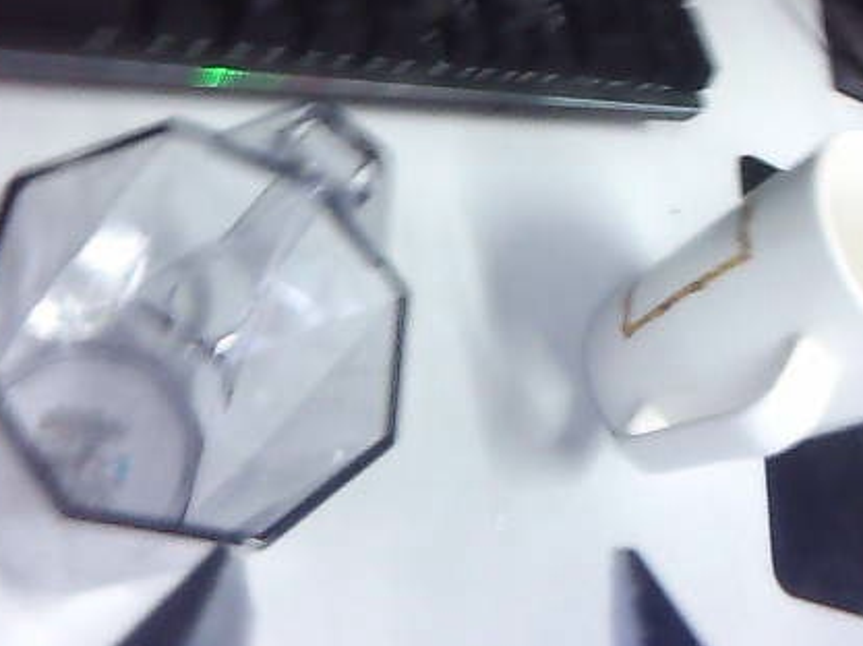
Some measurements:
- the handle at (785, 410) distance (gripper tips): 0.18 m
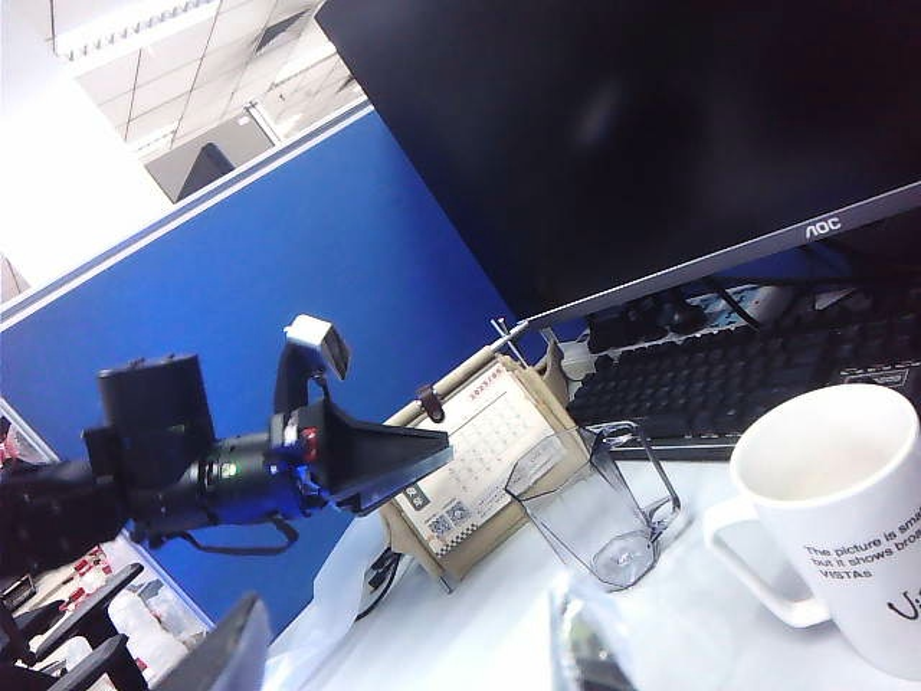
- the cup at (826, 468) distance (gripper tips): 0.31 m
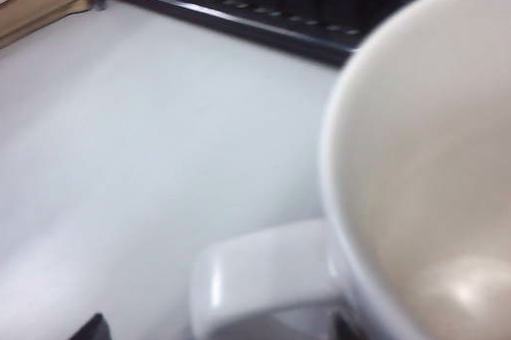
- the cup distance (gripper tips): 0.10 m
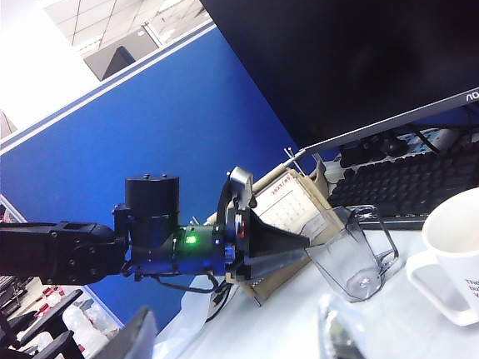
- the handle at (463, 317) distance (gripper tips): 0.34 m
